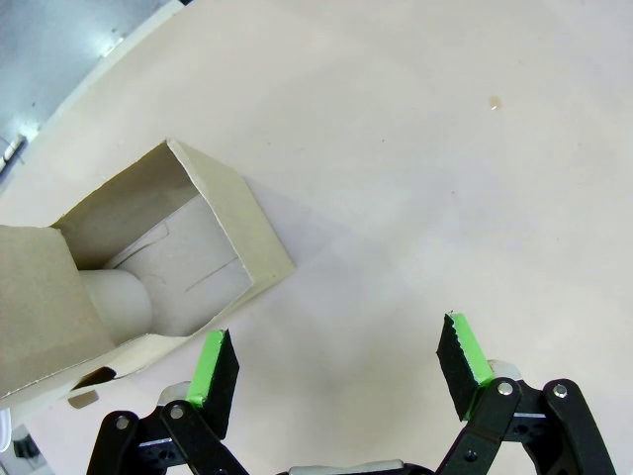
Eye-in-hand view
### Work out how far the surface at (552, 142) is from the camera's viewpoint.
It's about 21.9 cm away.

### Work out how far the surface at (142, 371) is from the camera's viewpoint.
It's about 25.7 cm away.

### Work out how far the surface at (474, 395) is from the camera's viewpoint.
It's about 9.5 cm away.

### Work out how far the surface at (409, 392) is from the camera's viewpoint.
It's about 22.7 cm away.

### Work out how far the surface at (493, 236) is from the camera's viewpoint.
It's about 22.4 cm away.

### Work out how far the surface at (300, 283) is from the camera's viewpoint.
It's about 24.2 cm away.

